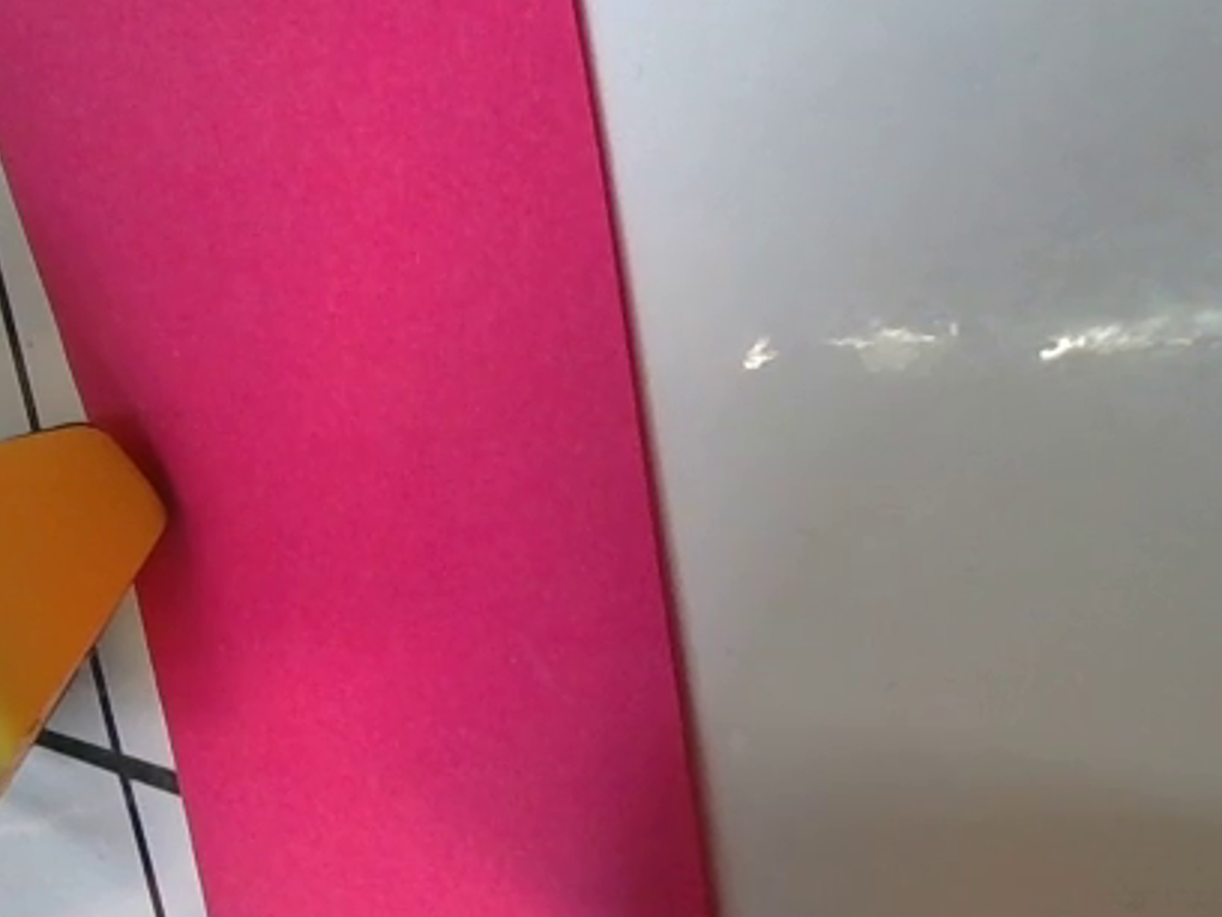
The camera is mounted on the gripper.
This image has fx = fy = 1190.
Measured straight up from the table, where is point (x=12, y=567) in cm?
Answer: Relative to the table, the height of point (x=12, y=567) is 2.3 centimeters.
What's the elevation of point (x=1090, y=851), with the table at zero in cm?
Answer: Relative to the table, the height of point (x=1090, y=851) is 0.0 centimeters.
